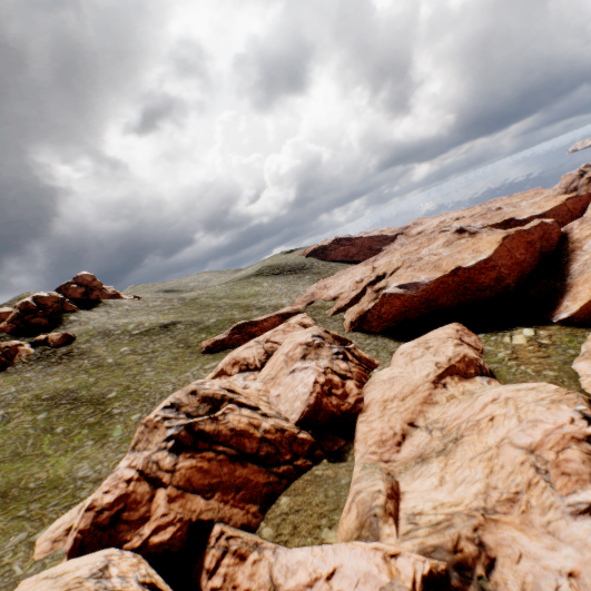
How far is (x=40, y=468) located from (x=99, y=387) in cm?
1413

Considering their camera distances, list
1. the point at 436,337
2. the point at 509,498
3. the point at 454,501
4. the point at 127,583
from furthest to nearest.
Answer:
the point at 436,337 → the point at 454,501 → the point at 509,498 → the point at 127,583

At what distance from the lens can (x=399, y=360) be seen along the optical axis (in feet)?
125

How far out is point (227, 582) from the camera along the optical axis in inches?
779

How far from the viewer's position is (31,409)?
4369 cm

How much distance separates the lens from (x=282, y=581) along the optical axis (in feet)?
61.9

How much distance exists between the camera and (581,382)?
3101 centimetres

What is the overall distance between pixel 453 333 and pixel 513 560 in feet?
88.5

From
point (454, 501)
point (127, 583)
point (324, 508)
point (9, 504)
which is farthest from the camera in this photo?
point (9, 504)

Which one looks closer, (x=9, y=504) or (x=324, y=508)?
(x=324, y=508)

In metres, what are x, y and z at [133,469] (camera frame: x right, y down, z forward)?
(-11.25, 12.17, 25.21)

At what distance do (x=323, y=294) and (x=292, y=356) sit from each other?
103 feet

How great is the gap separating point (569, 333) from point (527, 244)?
19041 mm

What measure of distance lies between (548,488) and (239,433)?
2025 cm

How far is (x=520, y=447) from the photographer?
1977cm

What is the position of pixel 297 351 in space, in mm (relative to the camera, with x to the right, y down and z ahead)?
(316, 6150, 38508)

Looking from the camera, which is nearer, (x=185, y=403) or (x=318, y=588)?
(x=318, y=588)

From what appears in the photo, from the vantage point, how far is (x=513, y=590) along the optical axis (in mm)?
15413

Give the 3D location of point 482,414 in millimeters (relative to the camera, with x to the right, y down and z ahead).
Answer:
(13091, 8386, 23833)

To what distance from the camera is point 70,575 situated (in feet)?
56.7

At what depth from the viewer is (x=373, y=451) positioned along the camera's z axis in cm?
2727

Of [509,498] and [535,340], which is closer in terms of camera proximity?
[509,498]

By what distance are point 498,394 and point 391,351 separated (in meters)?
20.9
